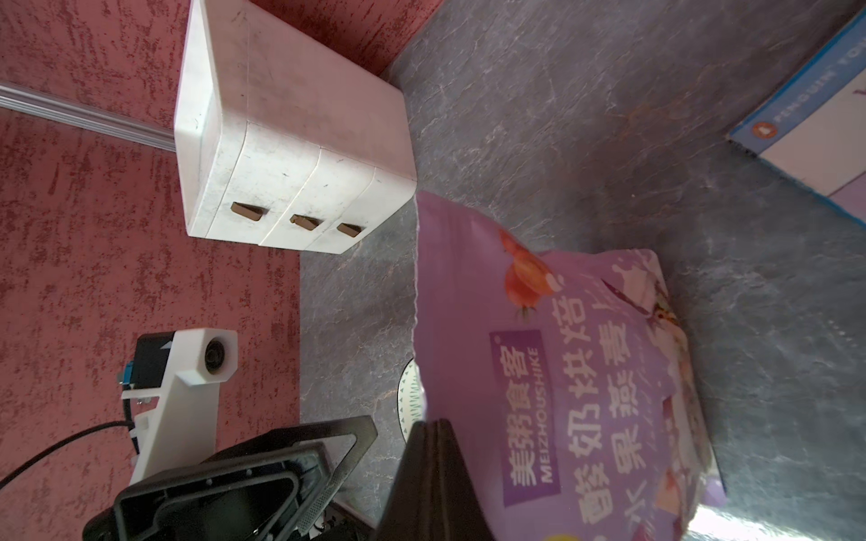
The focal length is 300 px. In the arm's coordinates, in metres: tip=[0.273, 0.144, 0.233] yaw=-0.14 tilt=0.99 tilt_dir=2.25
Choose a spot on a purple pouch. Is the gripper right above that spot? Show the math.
Purple pouch: at (610, 398)
Where the gripper would land: (639, 364)
Gap right in the picture ≈ 0.026 m (measured parallel to the ground, though from here the point appears left of the landing spot)
Gap up in the picture ≈ 0.003 m
Picture right, in the arm's axes = (cos(yaw), sin(yaw)) = (cos(-0.14), sin(-0.14)) = (0.990, -0.140)
Picture up, in the arm's axes = (-sin(yaw), cos(yaw)) = (0.140, 0.990)
Move = gap right × picture right + gap up × picture up = 0.026 × (0.990, -0.140) + 0.003 × (0.140, 0.990) = (0.026, -0.001) m
New position = tip + move = (0.273, 0.144) + (0.026, -0.001) = (0.299, 0.143) m
Length of the move = √(0.026² + (-0.001)²) = 0.026 m
Lined up (within 0.02 m)? 0.026 ≥ 0.02, so no
